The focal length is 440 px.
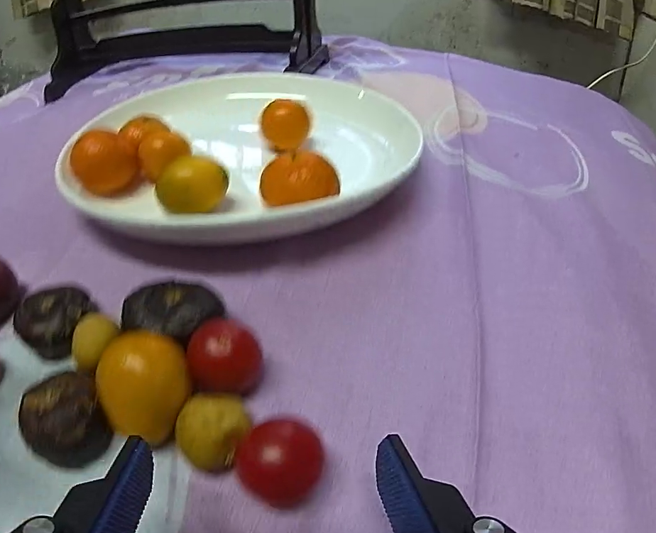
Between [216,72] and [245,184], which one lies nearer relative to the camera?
[245,184]

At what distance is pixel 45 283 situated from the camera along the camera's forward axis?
21.1 centimetres

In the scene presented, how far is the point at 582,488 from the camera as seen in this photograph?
136mm

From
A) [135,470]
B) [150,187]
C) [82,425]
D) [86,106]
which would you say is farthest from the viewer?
[86,106]

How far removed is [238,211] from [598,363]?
21.3 cm

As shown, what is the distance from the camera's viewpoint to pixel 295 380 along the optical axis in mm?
175

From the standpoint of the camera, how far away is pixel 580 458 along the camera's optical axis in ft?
0.480

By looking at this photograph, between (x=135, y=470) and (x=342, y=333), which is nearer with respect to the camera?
(x=135, y=470)

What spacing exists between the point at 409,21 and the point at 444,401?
1.035 metres

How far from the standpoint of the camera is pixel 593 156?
34.3 centimetres

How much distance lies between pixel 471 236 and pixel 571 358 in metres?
0.094

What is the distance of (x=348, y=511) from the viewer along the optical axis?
5.30 inches

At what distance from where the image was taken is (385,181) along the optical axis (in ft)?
0.742

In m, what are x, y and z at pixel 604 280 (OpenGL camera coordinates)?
(0.167, -0.002, -0.226)

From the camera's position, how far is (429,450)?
15.3 cm

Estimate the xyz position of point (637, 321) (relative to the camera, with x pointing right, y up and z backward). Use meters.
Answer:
(0.179, -0.023, -0.203)

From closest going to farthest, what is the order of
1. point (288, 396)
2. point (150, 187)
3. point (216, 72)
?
point (288, 396), point (150, 187), point (216, 72)

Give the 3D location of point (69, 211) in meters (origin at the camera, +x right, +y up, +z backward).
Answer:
(-0.176, 0.044, -0.263)

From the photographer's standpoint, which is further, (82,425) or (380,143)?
(380,143)

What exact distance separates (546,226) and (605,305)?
0.068 metres

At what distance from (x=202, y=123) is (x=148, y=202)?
0.414 feet

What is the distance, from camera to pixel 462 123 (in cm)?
36.2

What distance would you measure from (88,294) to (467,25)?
1.055m
